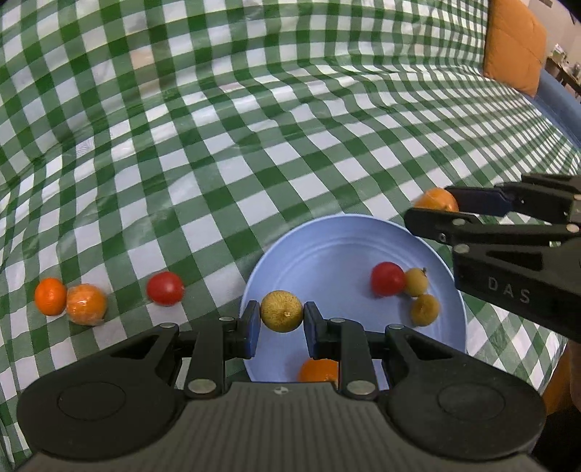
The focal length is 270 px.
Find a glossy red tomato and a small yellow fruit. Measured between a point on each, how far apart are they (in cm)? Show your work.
Glossy red tomato: pixel (166, 289), depth ≈ 21.4 cm
Small yellow fruit: pixel (281, 308), depth ≈ 14.4 cm
Difference across the image ≈ 9.9 cm
Depth difference = 21.4 - 14.4 = 7.0 cm
Straight-line distance = √(difference across the image² + depth difference²) = √(9.9² + 7.0²) = 12.1 cm
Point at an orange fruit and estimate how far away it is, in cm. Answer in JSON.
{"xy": [85, 300], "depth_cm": 18.4}
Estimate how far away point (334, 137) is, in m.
0.332
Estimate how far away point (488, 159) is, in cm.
35.4
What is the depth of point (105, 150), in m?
0.303
